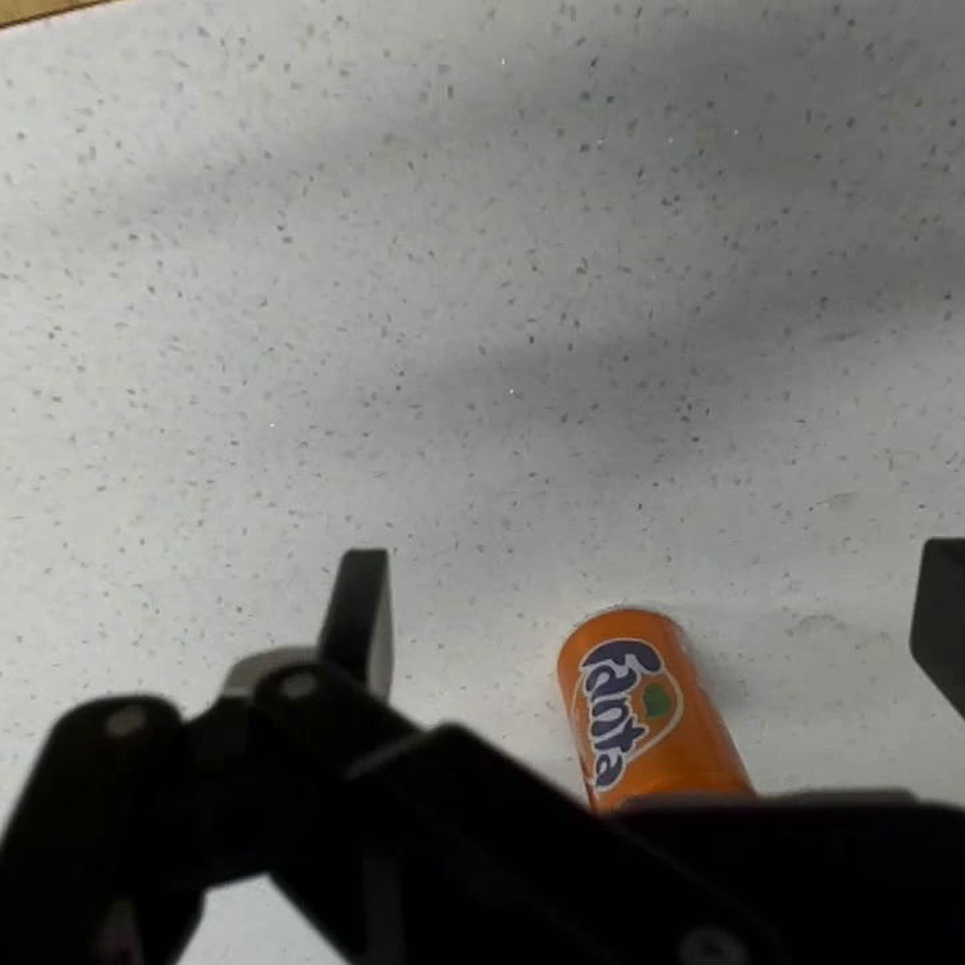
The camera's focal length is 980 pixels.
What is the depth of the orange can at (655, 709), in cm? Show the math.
Actual size ≈ 5.1 cm
Edges: (572, 732), (706, 696)
Apparent size = sqrt((706 - 572)^2 + (732 - 696)^2) = 139 px
Distance from the camera = focal length * actual size / apparent size = 980 * 5.1 / 139 = 36.0 cm
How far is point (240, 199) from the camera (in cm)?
31.3
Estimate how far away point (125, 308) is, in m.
0.328
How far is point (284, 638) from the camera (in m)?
0.402
